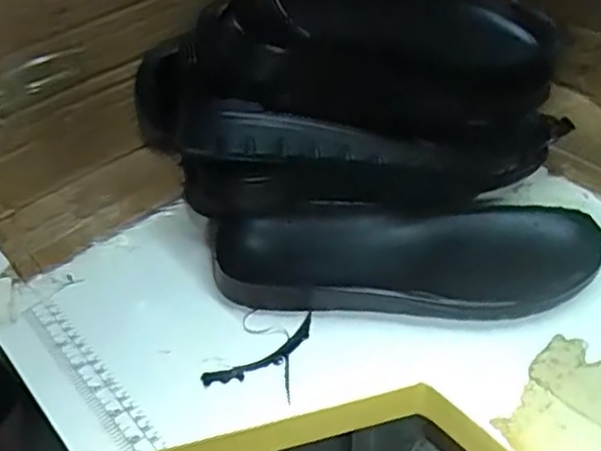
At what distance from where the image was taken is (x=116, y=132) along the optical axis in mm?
630

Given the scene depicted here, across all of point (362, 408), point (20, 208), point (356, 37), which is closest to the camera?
point (362, 408)

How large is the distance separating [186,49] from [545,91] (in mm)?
321

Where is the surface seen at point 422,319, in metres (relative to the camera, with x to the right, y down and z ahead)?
(0.085, 0.066, 0.488)

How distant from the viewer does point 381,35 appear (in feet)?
1.79

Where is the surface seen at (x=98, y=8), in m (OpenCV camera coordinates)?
(-0.172, -0.184, 0.577)

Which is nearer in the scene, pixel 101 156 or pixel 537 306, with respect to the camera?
pixel 537 306

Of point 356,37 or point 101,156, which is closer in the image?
point 356,37

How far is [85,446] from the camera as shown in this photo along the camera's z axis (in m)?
0.43

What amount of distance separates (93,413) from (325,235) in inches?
8.37

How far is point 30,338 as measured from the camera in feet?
1.64

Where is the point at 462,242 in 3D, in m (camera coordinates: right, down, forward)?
(0.125, 0.013, 0.541)

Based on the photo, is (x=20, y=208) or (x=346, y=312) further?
(x=20, y=208)

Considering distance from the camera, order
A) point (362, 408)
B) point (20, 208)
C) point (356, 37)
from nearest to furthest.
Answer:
point (362, 408) < point (356, 37) < point (20, 208)

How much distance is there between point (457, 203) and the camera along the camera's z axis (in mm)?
547

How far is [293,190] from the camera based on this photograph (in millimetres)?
514

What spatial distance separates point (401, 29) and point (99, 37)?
26.8cm

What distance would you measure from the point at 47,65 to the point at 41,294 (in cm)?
19.8

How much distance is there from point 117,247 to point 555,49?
16.58 inches

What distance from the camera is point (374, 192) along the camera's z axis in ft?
1.74

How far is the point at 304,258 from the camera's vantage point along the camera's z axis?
0.53 m

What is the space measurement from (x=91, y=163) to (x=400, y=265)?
0.29 meters

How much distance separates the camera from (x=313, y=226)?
0.53 metres
